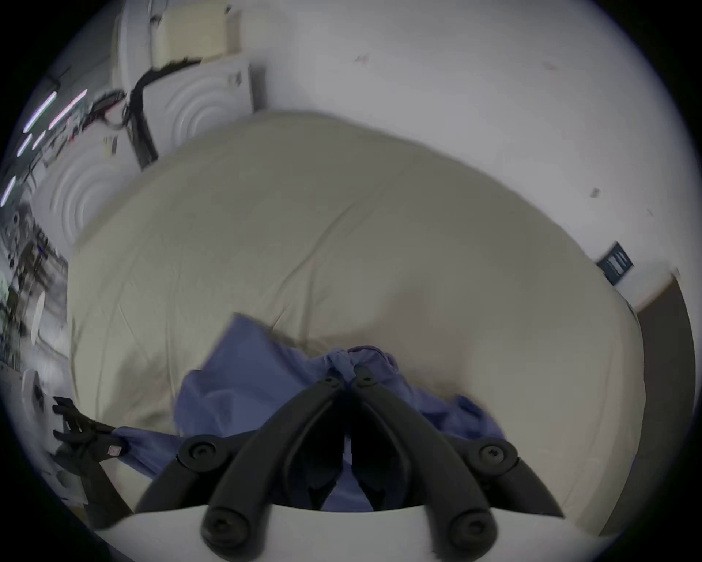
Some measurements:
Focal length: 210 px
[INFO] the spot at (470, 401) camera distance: 18 cm
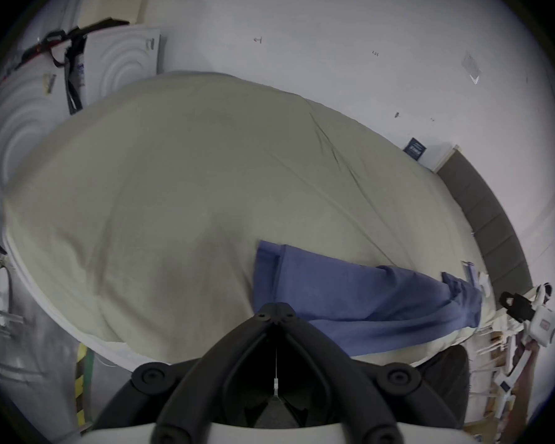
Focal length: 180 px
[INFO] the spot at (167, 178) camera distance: 21 cm
